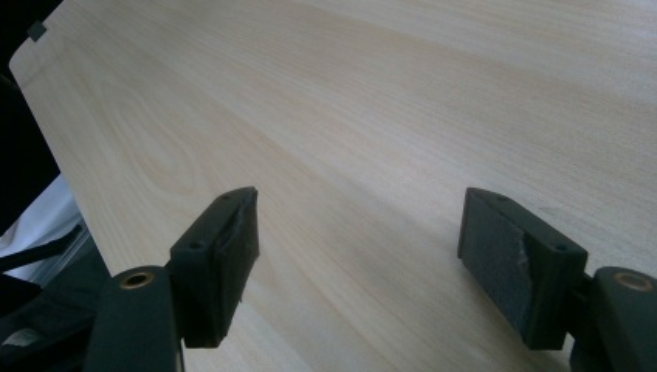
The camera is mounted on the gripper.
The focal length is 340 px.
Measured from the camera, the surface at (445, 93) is 14.7 centimeters away.
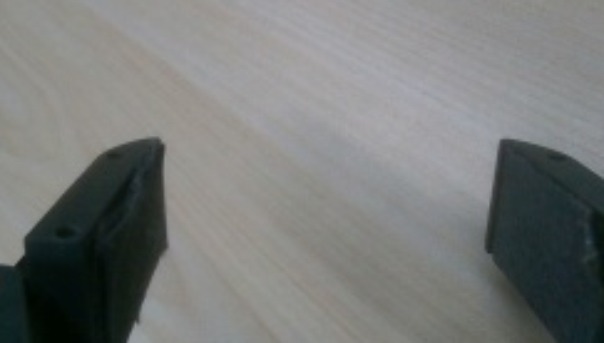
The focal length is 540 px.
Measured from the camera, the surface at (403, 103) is 14.4 centimeters away.
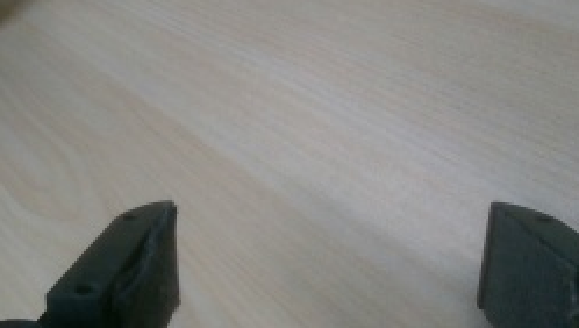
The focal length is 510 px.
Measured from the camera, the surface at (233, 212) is 15.6 centimeters away.
